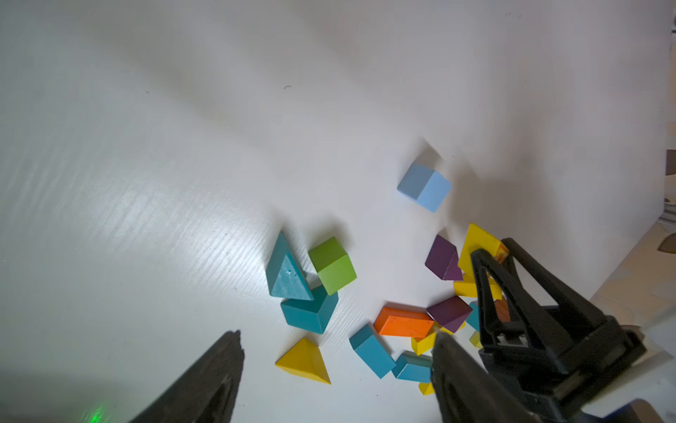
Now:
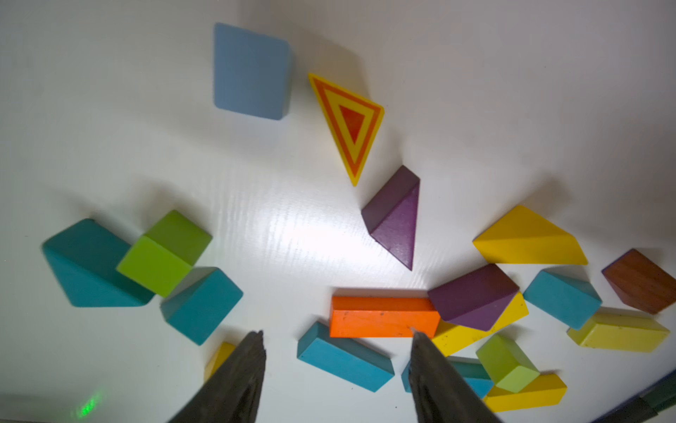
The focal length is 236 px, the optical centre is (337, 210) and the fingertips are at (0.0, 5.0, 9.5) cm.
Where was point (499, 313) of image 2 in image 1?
[460, 324]
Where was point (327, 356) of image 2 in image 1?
[370, 349]
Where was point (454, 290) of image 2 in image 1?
[439, 309]
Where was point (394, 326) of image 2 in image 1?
[411, 329]
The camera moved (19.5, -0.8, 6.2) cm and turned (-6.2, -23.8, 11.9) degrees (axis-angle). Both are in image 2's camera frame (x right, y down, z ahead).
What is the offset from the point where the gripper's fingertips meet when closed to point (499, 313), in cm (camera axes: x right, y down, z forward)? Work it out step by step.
In image 1: (460, 324)
Lens distortion: small
Without the rotation = (460, 324) rotated by (6.2, 23.8, -11.9) degrees = (650, 285)
Shift in x = 650 - 499 = 151 px
Pixels from centre = 650 - 337 = 313 px
Depth = (focal length * move right - pixels from centre * move ahead) / shift = (236 * 19.5 - 313 * 6.2) / 151 = (4602 - 1940.6) / 151 = 2661.4 / 151 = 17.6 cm
Right of the camera ≈ 12.1 cm
Down from the camera ≈ 7.2 cm
From the fingertips = (right, down, depth) - fingertips = (12.1, 7.2, 17.6) - (0.0, 5.0, 9.5) = (12.1, 2.2, 8.1) cm
Is that point where the fingertips would close? no
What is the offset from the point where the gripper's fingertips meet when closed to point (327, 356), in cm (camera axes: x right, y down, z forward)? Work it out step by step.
In image 1: (370, 349)
Lens distortion: small
Without the rotation = (370, 349) rotated by (6.2, 23.8, -11.9) degrees = (508, 317)
Shift in x = 508 - 327 = 181 px
Pixels from centre = 508 - 337 = 171 px
Depth = (focal length * move right - pixels from centre * move ahead) / shift = (236 * 19.5 - 171 * 6.2) / 181 = (4602 - 1060.2) / 181 = 3541.8 / 181 = 19.6 cm
Right of the camera ≈ -0.8 cm
Down from the camera ≈ 11.3 cm
From the fingertips = (right, down, depth) - fingertips = (-0.8, 11.3, 19.6) - (0.0, 5.0, 9.5) = (-0.8, 6.3, 10.1) cm
Is that point where the fingertips would close? no
